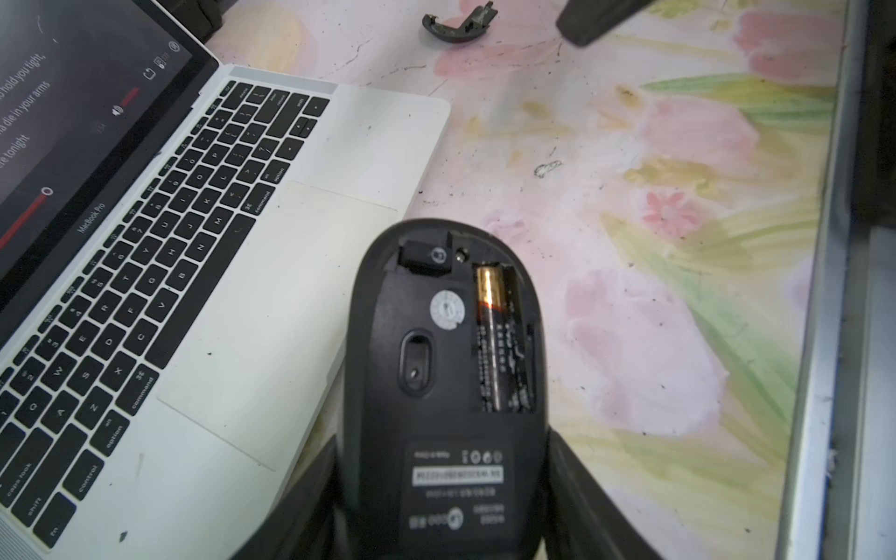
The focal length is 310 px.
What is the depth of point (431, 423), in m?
0.075
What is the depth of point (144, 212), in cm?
21.7
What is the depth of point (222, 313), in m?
0.179
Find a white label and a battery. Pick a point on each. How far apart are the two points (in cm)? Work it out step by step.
White label: pixel (465, 473), depth ≈ 7.4 cm
Battery: pixel (496, 376), depth ≈ 8.5 cm
Gap in the image plane ≈ 2.0 cm
Depth gap = 8.5 − 7.4 = 1.1 cm
Distance = √(gap in the image plane² + depth gap²) = √(2.0² + 1.1²) = 2.3 cm
